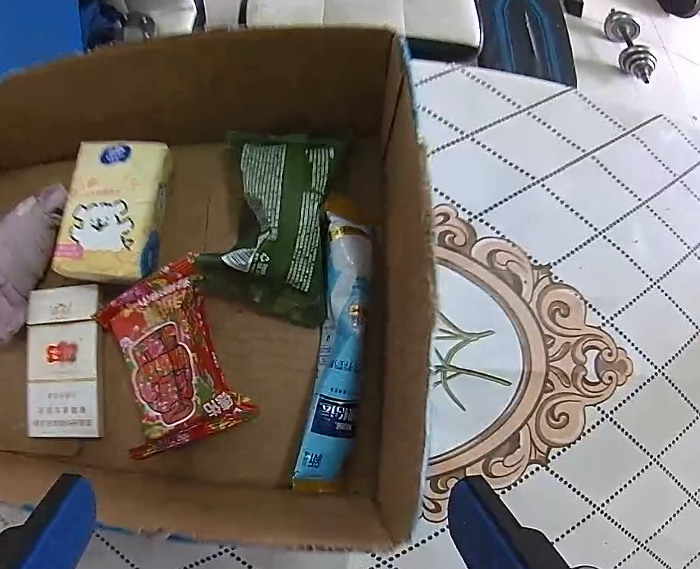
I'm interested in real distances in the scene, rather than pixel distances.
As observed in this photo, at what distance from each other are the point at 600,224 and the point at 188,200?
0.311 m

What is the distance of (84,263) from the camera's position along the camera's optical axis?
0.848ft

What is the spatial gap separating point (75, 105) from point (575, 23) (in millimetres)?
1631

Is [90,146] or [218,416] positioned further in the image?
[90,146]

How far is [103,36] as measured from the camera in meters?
0.694

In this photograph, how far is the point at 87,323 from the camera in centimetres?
27.8

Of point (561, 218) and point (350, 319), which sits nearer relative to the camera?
point (350, 319)

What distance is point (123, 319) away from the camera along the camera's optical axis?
0.267 meters

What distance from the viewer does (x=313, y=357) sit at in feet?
0.949

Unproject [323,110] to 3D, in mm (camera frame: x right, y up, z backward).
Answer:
(-14, 115, -295)

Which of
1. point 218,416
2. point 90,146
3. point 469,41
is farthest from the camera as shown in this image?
point 469,41

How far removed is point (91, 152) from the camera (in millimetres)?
273

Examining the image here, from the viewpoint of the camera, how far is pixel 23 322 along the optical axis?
0.266 m

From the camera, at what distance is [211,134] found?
1.035ft

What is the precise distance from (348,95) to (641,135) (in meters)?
0.279

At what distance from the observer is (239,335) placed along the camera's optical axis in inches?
11.49

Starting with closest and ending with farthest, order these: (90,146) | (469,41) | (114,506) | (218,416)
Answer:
(114,506)
(218,416)
(90,146)
(469,41)

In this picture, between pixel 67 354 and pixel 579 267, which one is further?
pixel 579 267

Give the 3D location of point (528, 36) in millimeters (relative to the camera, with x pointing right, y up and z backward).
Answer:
(524, 703, -1114)

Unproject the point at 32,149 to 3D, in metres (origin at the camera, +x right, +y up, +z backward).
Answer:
(-0.244, 0.119, -0.300)

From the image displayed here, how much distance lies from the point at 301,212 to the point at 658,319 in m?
0.287

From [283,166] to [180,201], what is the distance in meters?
0.089

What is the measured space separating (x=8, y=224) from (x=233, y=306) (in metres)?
0.175
